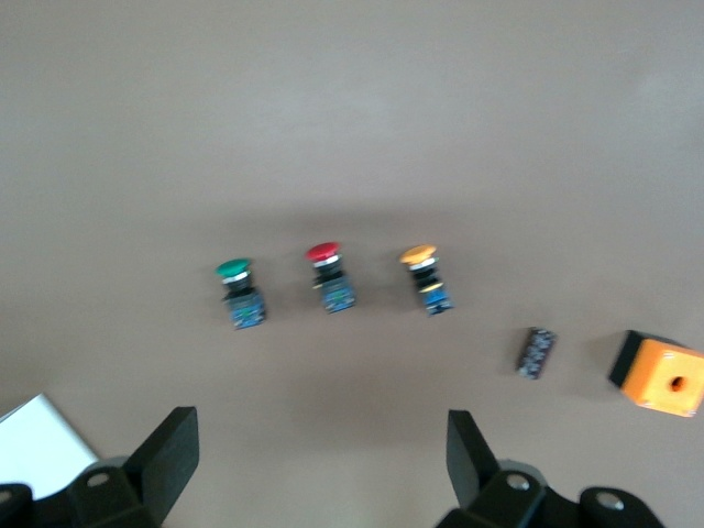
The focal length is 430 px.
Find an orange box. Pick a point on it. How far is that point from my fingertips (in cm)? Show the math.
Where the fingertips would meet: pixel (326, 420), depth: about 16.4 cm
Orange box: pixel (659, 374), depth: about 50.6 cm
Forward = object depth - fingertip depth = 50.6 - 16.4 = 34.2 cm
Right of the fingertips: about 37.6 cm
Down from the fingertips: about 7.1 cm
Straight-line distance = sqrt(forward^2 + right^2 + down^2) = sqrt(34.2^2 + 37.6^2 + 7.1^2) = 51.3 cm
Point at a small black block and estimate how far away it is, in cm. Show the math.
Location: (535, 353)
Edge pixels: (524, 377), (546, 328)
Apparent span = sqrt((546 - 524)^2 + (377 - 328)^2) = 54 px
True span: about 6.8 cm
Distance from the camera = focal length * true span / apparent span = 430 * 6.8 / 54 = 54.1 cm
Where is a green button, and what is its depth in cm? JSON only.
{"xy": [237, 289], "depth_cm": 49.7}
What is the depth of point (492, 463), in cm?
11.5
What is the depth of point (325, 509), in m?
0.61
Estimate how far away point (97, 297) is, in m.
0.52
